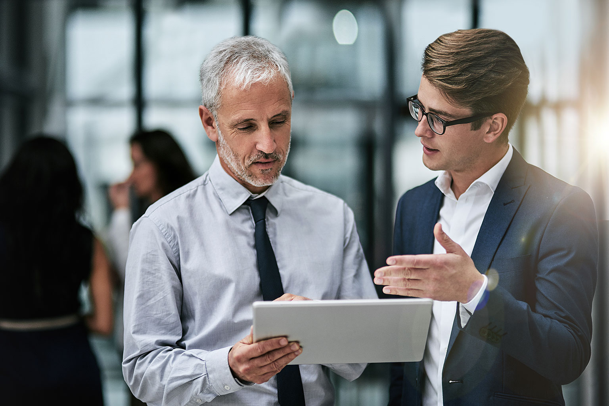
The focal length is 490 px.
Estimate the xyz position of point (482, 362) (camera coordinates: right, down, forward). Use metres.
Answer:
(0.52, 0.47, 1.45)

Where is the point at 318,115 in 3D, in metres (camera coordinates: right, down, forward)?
(0.13, -0.78, 4.41)

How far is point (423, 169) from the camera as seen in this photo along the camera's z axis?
4227mm

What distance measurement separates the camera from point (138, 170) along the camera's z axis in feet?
9.03

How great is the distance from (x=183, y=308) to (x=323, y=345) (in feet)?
1.59

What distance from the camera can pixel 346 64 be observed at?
14.4 feet

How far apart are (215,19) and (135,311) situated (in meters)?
3.53

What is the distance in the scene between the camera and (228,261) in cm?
147

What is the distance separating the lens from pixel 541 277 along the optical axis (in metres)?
1.37

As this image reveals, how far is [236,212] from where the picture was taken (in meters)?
1.57

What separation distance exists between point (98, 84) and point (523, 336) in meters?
4.14

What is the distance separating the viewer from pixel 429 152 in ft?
5.17

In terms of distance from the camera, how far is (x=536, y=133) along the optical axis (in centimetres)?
381

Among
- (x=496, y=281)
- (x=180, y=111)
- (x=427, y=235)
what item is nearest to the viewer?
(x=496, y=281)

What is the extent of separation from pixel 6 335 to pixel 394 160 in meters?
3.16

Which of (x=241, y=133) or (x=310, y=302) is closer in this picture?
(x=310, y=302)

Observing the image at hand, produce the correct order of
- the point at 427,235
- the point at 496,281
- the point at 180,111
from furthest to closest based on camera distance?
the point at 180,111, the point at 427,235, the point at 496,281

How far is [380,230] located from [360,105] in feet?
3.71

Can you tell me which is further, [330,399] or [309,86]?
[309,86]

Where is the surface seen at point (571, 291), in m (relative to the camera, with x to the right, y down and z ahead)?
(0.72, 0.24, 1.33)

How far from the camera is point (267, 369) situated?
3.98 feet

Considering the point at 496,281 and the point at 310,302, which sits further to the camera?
the point at 496,281

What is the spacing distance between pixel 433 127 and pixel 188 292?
901 mm
